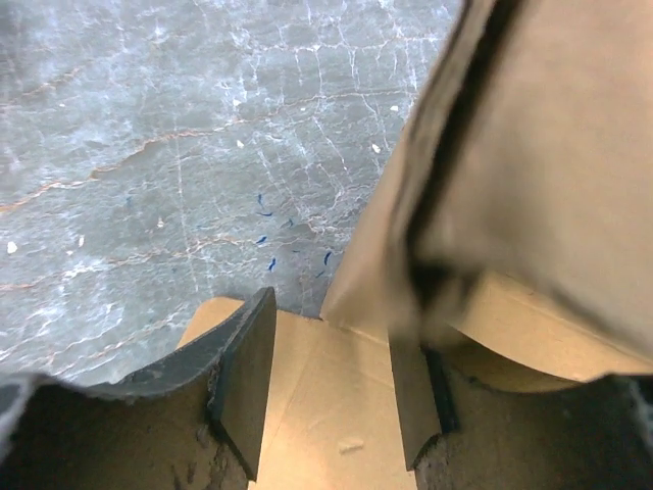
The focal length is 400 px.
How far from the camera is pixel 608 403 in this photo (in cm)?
3.5

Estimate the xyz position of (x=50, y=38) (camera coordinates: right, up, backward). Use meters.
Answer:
(-0.156, 0.114, -0.217)

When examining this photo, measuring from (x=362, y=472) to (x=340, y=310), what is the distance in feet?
0.246

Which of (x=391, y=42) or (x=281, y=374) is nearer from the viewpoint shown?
(x=281, y=374)

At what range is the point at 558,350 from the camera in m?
0.194

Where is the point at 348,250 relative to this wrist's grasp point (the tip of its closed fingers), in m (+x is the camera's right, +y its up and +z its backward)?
(0.010, 0.016, -0.054)

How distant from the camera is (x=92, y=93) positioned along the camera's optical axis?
21.3cm

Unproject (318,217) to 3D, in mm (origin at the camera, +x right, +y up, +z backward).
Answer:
(-7, 14, -206)

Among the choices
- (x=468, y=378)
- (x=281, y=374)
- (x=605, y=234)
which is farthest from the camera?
(x=605, y=234)

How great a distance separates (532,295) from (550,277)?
0.052ft

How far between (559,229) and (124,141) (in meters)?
0.236

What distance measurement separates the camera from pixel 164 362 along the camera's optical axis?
0.274ft

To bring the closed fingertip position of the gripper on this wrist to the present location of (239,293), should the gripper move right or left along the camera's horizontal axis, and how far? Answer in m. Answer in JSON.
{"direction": "left", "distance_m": 0.044}

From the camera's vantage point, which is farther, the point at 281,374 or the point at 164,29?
the point at 164,29

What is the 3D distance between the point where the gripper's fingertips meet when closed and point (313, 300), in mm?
50

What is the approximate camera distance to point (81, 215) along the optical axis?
0.199 meters

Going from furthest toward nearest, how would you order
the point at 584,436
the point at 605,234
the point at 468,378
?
the point at 605,234 → the point at 468,378 → the point at 584,436

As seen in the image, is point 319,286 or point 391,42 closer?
point 319,286

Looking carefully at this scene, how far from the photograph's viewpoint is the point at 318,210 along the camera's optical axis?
0.679 ft

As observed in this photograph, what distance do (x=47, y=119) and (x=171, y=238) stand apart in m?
0.094

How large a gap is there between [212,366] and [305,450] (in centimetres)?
12.6

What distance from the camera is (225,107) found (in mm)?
215

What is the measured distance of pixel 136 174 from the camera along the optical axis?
0.205 meters

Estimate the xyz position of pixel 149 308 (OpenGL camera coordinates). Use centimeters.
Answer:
(-8.9, -3.1, -19.3)

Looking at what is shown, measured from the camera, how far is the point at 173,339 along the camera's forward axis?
19.1cm

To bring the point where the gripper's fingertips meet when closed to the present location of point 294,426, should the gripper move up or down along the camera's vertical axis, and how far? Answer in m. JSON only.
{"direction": "down", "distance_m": 0.066}

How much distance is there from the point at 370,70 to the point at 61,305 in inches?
7.95
